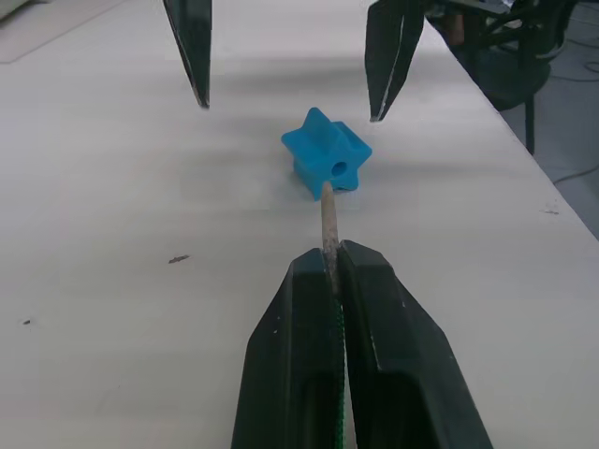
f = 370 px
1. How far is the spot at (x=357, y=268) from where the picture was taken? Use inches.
Relative to the camera, the spot at (x=357, y=268) sits at a depth of 3.0 inches.
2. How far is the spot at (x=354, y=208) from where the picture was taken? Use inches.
Relative to the camera, the spot at (x=354, y=208) sits at a depth of 6.3 inches.
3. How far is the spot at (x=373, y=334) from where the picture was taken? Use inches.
Relative to the camera, the spot at (x=373, y=334) sits at a depth of 2.5 inches.
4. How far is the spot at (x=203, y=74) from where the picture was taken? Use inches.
Relative to the camera, the spot at (x=203, y=74) sits at a depth of 5.1 inches.
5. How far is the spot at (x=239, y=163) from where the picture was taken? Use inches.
Relative to the camera, the spot at (x=239, y=163) sits at a depth of 7.3 inches.
